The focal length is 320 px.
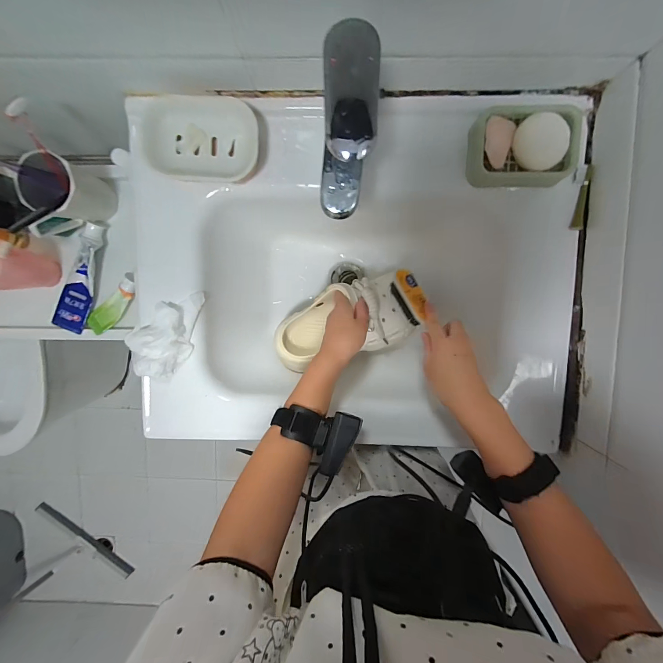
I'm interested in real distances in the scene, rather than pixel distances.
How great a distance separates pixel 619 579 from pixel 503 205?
1.337 feet

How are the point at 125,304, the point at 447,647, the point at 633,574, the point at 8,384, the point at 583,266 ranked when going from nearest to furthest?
the point at 447,647, the point at 633,574, the point at 583,266, the point at 125,304, the point at 8,384

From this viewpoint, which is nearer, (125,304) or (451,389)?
(451,389)

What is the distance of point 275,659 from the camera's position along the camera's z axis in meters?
0.23

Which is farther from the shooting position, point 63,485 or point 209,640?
point 63,485

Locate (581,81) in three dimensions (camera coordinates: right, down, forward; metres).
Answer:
(0.304, -0.304, 0.389)

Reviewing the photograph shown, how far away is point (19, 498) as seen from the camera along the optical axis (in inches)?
53.28

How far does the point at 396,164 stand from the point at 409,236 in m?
0.11

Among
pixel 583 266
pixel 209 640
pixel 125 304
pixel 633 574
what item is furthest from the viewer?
pixel 125 304

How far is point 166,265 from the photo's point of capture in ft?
1.51

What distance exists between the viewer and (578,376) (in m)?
0.43

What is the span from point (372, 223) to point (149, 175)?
0.33m

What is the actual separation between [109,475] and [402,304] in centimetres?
155.3

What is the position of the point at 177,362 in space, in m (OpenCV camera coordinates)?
(-0.224, 0.046, 0.467)

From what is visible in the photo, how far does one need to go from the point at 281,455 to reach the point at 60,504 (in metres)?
1.62

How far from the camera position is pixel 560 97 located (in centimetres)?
39.4

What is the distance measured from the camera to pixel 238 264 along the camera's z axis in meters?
0.52

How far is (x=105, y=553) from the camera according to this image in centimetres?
136.4

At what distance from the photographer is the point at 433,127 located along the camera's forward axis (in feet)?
1.42

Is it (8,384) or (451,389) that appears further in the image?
(8,384)

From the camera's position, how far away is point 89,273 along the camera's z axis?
55.0cm

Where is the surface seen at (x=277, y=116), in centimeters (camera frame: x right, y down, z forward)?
(-7.4, -29.3, 43.8)

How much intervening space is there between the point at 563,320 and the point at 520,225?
14.8 cm
